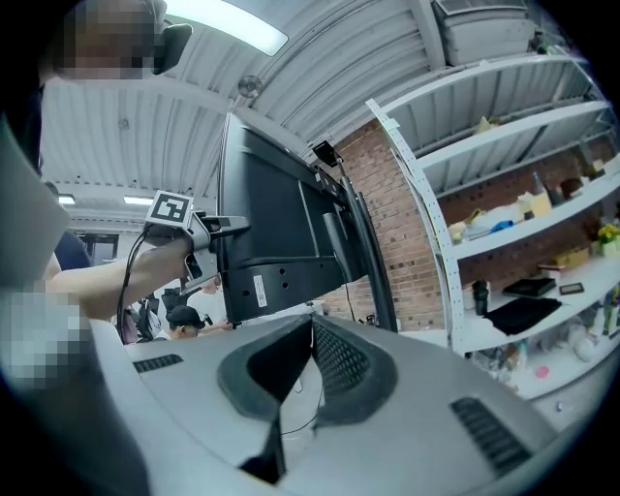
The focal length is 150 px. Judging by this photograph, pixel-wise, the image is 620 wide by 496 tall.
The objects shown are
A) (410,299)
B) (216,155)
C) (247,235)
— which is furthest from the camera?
(216,155)

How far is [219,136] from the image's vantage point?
4.047 feet

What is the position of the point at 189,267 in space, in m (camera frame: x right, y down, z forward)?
(-0.184, 0.033, 0.183)

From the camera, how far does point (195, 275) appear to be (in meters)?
0.18

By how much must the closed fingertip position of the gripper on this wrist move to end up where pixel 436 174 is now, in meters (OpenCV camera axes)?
(0.683, -0.436, 0.492)

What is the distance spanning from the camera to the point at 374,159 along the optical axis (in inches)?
50.61

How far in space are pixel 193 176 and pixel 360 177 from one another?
8.385 feet

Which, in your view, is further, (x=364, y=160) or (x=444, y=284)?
(x=364, y=160)

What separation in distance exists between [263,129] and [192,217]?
71.00 inches

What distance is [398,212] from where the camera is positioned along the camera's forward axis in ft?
3.81

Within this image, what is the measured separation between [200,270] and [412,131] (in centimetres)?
135.7

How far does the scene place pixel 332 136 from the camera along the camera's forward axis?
148.3 centimetres

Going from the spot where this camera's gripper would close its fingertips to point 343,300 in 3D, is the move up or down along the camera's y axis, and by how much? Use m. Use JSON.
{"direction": "down", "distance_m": 0.546}

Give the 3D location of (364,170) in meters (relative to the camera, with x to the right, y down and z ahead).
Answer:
(0.553, -0.773, 1.362)

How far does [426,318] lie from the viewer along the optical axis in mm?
969

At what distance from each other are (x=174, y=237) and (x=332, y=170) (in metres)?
1.77

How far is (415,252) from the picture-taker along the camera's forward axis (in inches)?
42.10

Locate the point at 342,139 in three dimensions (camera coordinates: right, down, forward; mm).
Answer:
(381, -1299, 1525)

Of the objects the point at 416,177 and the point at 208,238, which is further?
the point at 416,177

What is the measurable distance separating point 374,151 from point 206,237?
165.6 cm

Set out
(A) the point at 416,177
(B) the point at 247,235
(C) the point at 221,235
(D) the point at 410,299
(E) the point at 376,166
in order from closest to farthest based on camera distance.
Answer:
(C) the point at 221,235
(B) the point at 247,235
(A) the point at 416,177
(D) the point at 410,299
(E) the point at 376,166

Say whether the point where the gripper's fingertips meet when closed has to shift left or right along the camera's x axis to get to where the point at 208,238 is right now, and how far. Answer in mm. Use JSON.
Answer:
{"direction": "left", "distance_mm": 153}

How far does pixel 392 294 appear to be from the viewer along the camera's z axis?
3.871 feet

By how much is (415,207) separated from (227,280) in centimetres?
137.6

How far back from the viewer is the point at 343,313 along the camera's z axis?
150.6 centimetres

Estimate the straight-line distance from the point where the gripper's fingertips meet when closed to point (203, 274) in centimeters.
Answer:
17.5
